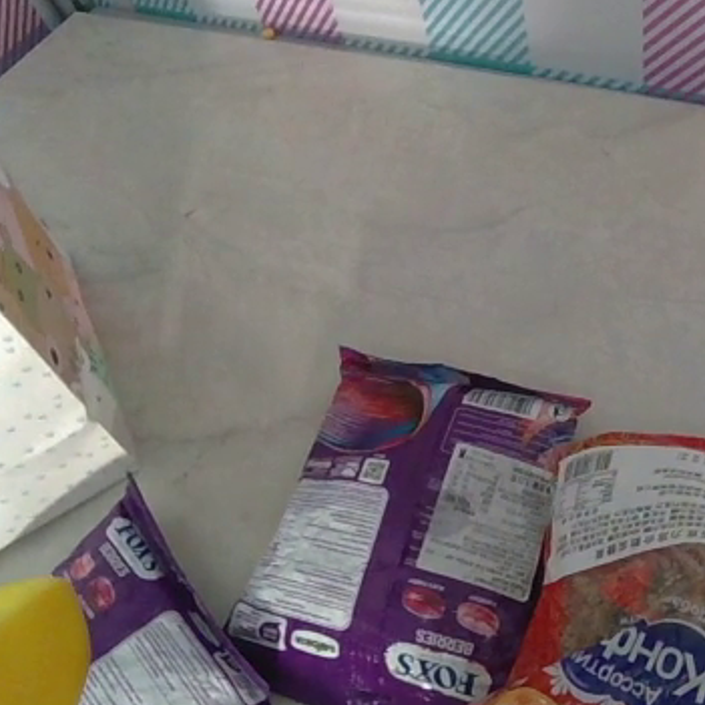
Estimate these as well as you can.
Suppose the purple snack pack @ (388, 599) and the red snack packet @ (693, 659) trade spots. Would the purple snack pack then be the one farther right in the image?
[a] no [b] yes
b
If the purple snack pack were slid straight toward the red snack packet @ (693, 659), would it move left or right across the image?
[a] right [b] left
a
